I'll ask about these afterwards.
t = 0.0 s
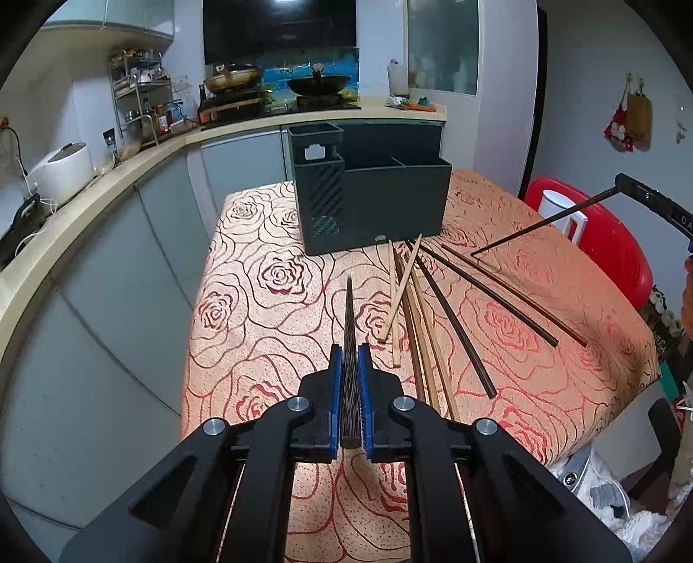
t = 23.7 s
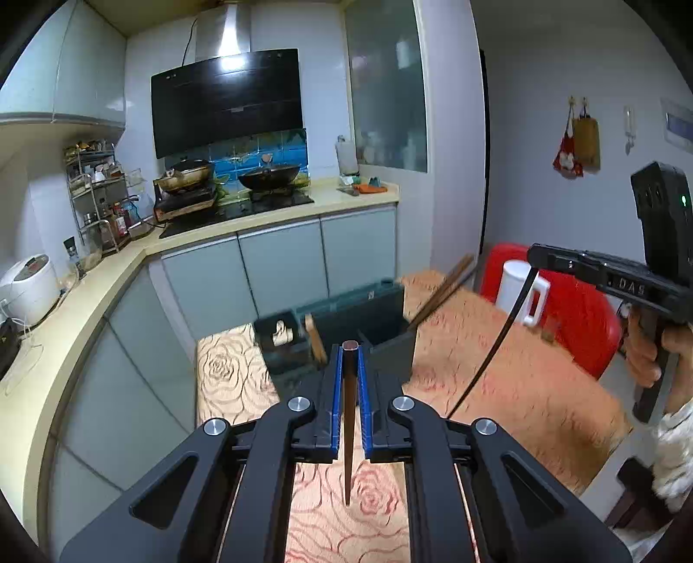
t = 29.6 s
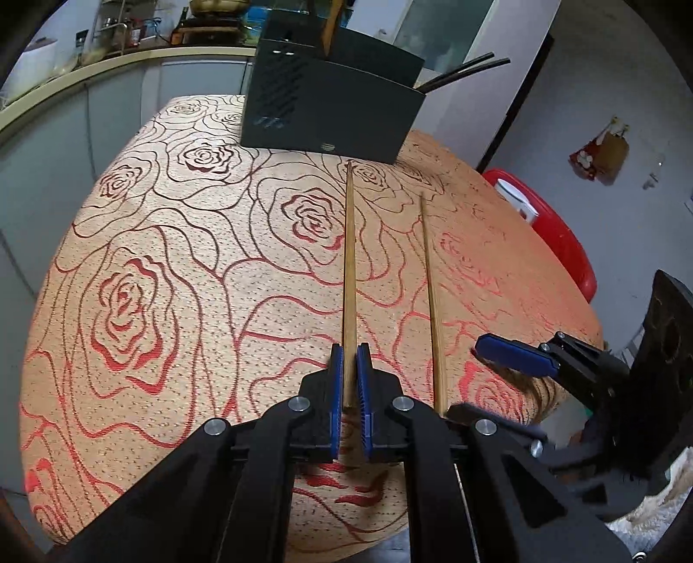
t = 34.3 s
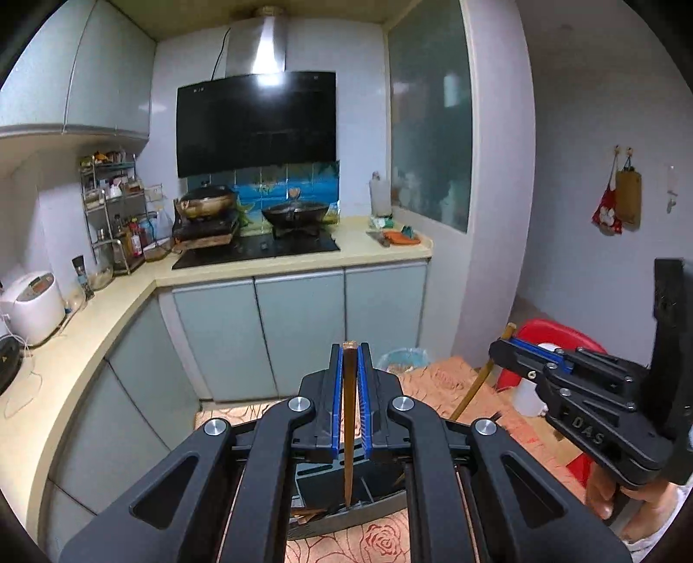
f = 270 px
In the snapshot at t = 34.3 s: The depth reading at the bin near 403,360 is 126.7 centimetres.
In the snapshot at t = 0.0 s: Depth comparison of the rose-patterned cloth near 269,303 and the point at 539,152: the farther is the point at 539,152.
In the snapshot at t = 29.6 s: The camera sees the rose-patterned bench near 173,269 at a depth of 13.0 centimetres.
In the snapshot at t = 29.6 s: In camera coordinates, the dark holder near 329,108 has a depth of 24.8 centimetres.
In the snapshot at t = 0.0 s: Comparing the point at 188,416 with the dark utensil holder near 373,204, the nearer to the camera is the point at 188,416.
